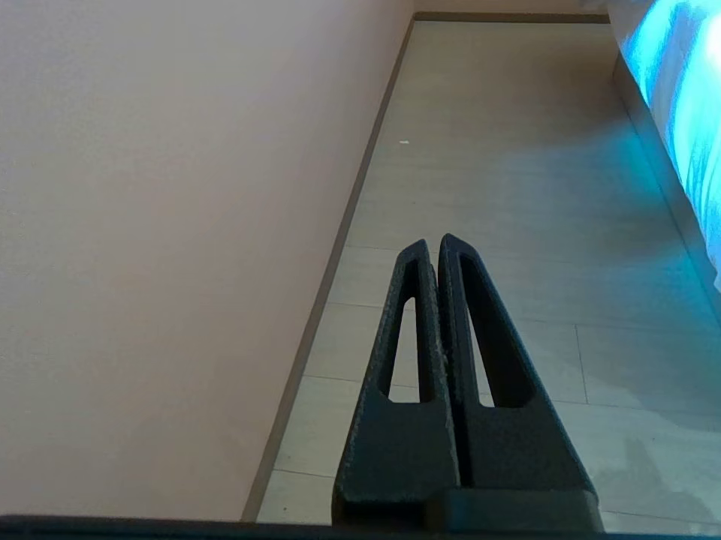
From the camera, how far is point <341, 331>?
107.0 centimeters
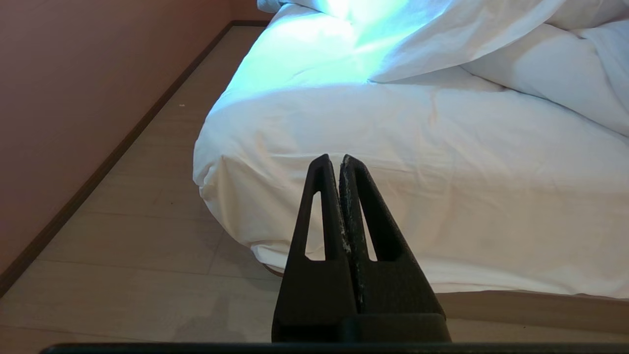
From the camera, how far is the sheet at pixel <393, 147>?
46.7 centimeters
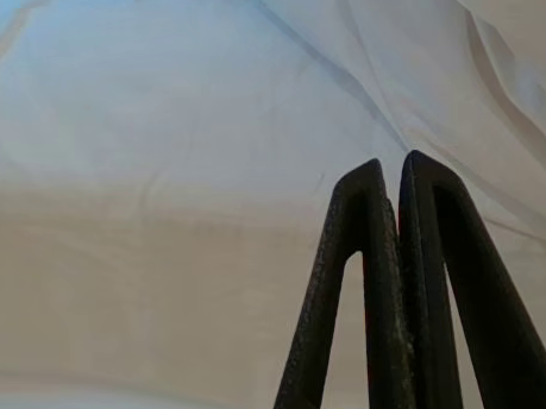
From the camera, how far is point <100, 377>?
58.2 centimeters
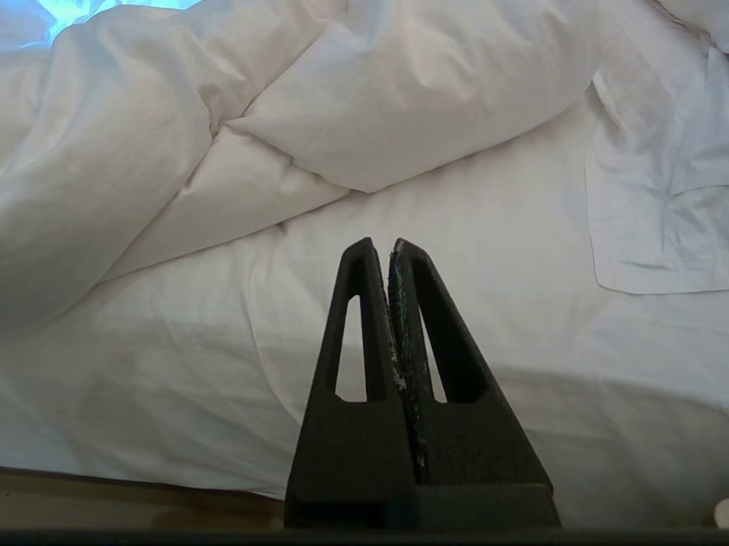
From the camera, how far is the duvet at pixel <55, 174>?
31.9 centimeters
